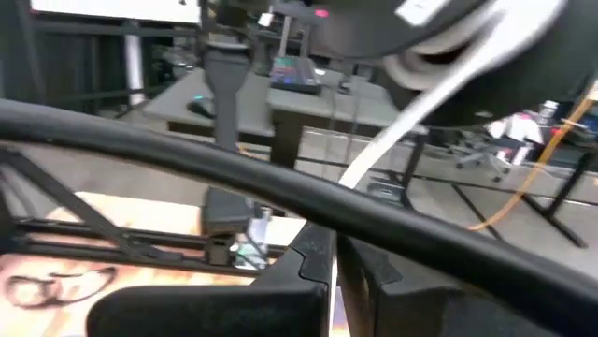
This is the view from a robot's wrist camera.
Camera-to-spot at (230,227) range? Answer: 49.5 cm
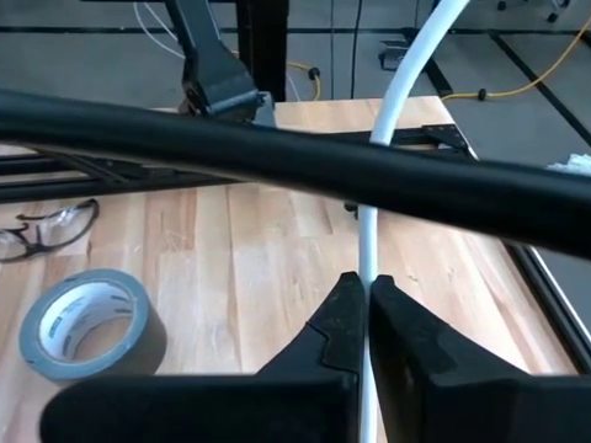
Camera-to-spot at (522,143) range? Answer: 189.7 cm
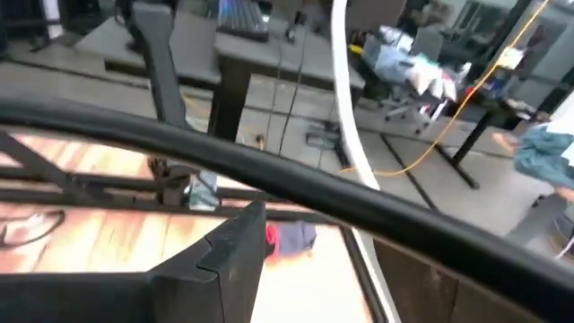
Camera-to-spot at (505,27) range? Answer: 332.9 cm
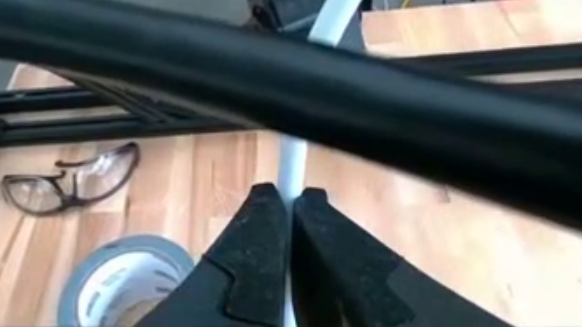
Camera-to-spot at (282,200) range? Answer: 9.9 cm
